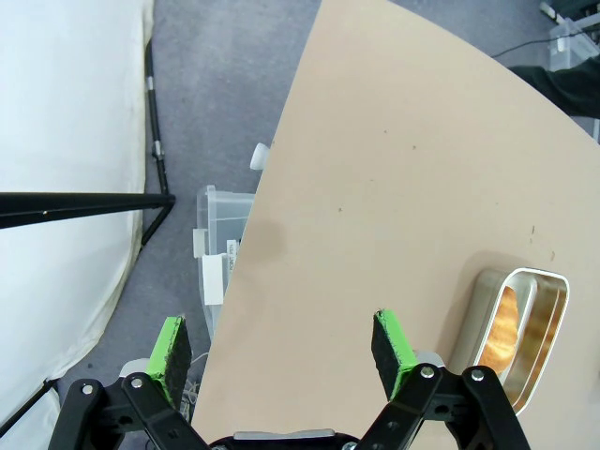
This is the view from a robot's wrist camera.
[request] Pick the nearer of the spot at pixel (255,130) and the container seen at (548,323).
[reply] container seen at (548,323)
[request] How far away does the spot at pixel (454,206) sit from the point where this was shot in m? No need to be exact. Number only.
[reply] 0.32
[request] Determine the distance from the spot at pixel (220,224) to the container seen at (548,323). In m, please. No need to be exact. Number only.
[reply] 0.62
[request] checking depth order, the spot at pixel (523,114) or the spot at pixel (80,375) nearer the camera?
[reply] spot at pixel (523,114)
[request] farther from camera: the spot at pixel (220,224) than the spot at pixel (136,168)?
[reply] no
